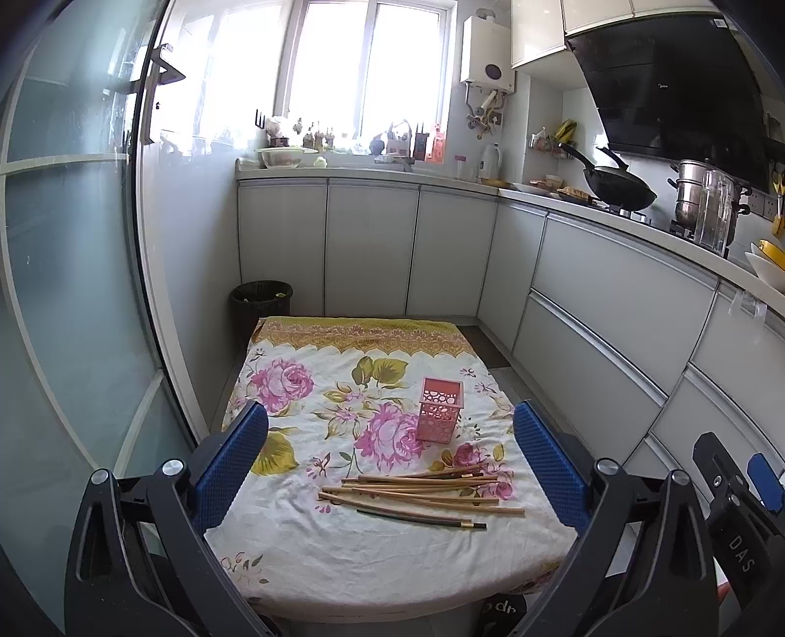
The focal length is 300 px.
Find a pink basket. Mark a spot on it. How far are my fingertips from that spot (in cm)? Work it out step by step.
Where the fingertips would meet: at (392, 399), depth ≈ 13.1 cm
Pink basket: at (440, 403), depth ≈ 49.6 cm
Ahead = object depth − fingertip depth = 49.6 − 13.1 = 36.5 cm
Right of the fingertips ≈ 8.1 cm
Down from the fingertips ≈ 10.6 cm
Straight-line distance = √(ahead² + right² + down²) = √(36.5² + 8.1² + 10.6²) = 38.9 cm
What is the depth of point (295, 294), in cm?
137.2
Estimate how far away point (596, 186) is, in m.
0.909
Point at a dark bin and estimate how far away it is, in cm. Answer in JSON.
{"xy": [271, 304], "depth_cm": 105.9}
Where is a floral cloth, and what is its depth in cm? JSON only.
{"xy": [300, 556], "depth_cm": 30.4}
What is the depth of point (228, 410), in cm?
55.2
